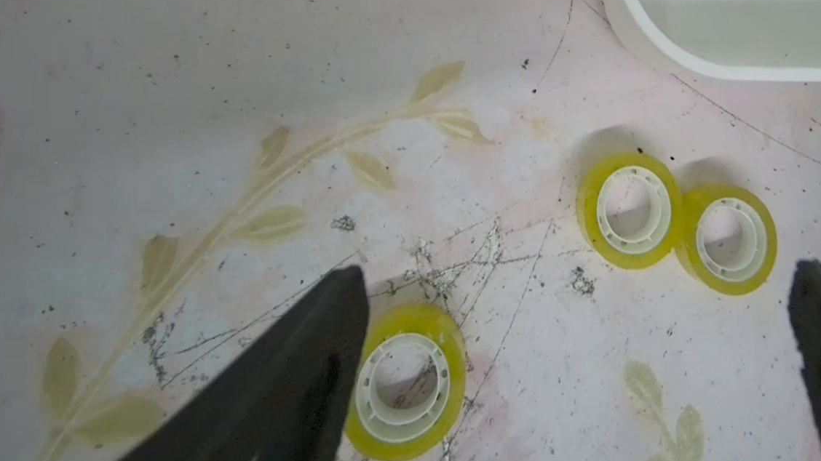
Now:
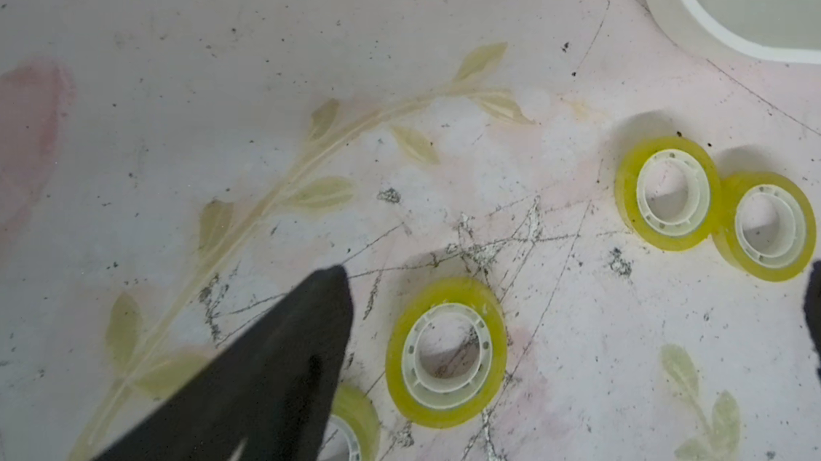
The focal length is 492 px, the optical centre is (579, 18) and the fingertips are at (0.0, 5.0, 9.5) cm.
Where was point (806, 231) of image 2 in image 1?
[767, 243]
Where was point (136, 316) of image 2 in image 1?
[74, 361]
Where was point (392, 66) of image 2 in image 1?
[345, 89]
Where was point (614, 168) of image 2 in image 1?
[575, 186]
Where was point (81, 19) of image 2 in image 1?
[9, 50]
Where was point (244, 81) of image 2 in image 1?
[187, 110]
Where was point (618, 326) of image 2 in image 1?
[581, 345]
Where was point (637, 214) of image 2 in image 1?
[598, 233]
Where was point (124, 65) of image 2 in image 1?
[57, 97]
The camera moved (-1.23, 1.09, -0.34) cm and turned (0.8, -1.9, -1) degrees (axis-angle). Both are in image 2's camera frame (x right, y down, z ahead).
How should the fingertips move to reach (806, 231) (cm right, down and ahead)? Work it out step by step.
In image 1: (767, 243)
Lens distortion: small
With the camera's turn undone = (767, 243) rotated by (-0.8, 1.9, 1) degrees = (783, 258)
Shift in y = 258 - 231 = 27 px
Pixels from centre = 258 - 18 = 240 px
Depth = (focal length · move down - pixels from centre · move ahead) / shift = (492 · 1.09 - 240 · (-0.34)) / 27 = (536.28 - (-81.6)) / 27 = 617.88 / 27 = 22.9 cm
Right of the camera ≈ 10.6 cm
Down from the camera ≈ 9.3 cm
Offset = (right, down, depth) - fingertips = (10.6, 9.3, 22.9) - (0.0, 5.0, 9.5) = (10.6, 4.3, 13.4) cm
If I closed now, would that point be between the fingertips? no
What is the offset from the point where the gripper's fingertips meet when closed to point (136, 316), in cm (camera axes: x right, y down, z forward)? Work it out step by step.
In image 1: (74, 361)
Lens distortion: small
With the camera's turn undone = (74, 361) rotated by (-0.8, 1.9, 1) degrees = (96, 351)
Shift in x = 96 - 136 = -40 px
Pixels from centre = 96 - 579 = -483 px
Depth = (focal length · move right - pixels from centre · move ahead) / shift = (492 · (-1.23) - (-483) · (-0.34)) / (-40) = (-605.16 - 164.22) / (-40) = -769.38 / (-40) = 19.2 cm
Right of the camera ≈ -17.3 cm
Down from the camera ≈ 11.0 cm
Offset = (right, down, depth) - fingertips = (-17.3, 11.0, 19.2) - (0.0, 5.0, 9.5) = (-17.3, 6.0, 9.7) cm
If I closed now, would that point be between the fingertips? no
